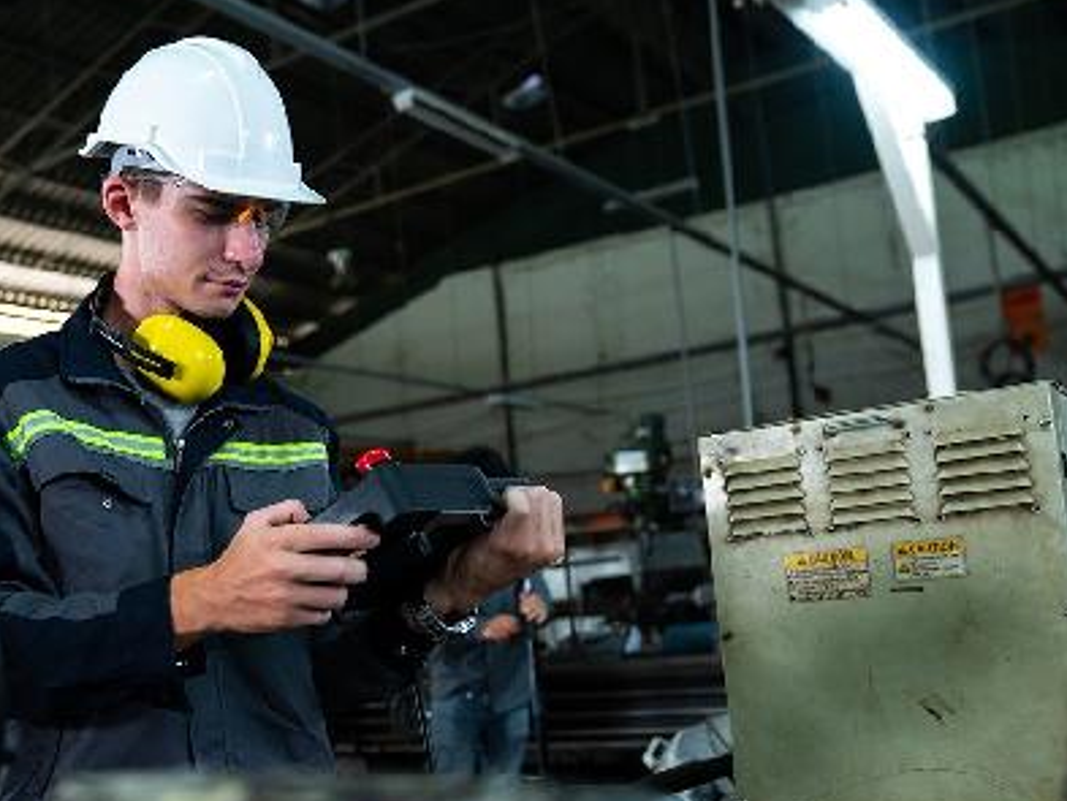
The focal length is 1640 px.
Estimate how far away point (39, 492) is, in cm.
185.0
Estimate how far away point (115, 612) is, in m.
1.70
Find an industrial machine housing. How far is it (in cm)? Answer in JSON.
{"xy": [913, 601], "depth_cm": 226.3}
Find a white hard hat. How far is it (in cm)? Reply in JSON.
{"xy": [204, 120], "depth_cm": 195.3}
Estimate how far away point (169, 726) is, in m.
1.84
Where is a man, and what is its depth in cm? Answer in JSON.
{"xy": [180, 473], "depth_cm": 190.4}
